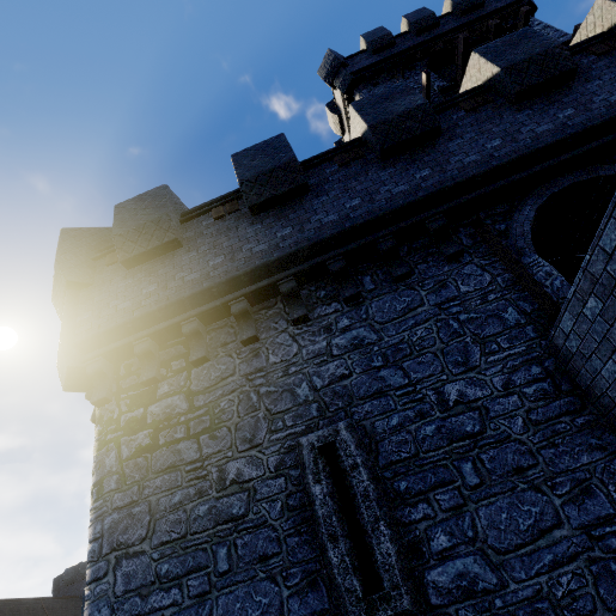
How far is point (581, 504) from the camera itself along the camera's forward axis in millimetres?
4326

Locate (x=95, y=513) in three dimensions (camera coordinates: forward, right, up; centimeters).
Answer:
(607, -342, -332)

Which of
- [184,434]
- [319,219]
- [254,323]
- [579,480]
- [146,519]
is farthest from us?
[319,219]

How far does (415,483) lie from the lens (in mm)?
4942

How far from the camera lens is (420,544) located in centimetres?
453

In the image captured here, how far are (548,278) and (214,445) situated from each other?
5904mm

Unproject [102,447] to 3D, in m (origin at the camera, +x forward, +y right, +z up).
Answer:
(6.70, -3.62, -2.48)

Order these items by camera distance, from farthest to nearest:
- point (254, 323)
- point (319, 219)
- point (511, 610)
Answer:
point (319, 219) > point (254, 323) > point (511, 610)

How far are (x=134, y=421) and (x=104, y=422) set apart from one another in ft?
2.27

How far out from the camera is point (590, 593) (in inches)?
152

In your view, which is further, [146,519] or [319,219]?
[319,219]

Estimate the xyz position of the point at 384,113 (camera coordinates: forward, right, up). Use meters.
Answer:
(8.40, 1.64, 4.15)

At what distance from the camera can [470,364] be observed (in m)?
5.69

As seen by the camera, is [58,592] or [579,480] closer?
[579,480]

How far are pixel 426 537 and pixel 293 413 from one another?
252cm

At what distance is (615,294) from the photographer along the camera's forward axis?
3.83m

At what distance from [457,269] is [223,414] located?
15.6ft

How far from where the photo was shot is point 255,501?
5.38 m

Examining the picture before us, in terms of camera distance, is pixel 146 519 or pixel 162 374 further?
pixel 162 374

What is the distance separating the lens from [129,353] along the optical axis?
7.57m

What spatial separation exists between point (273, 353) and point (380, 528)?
10.8 ft

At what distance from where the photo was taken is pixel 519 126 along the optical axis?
7.78m

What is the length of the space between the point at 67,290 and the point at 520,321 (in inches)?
351
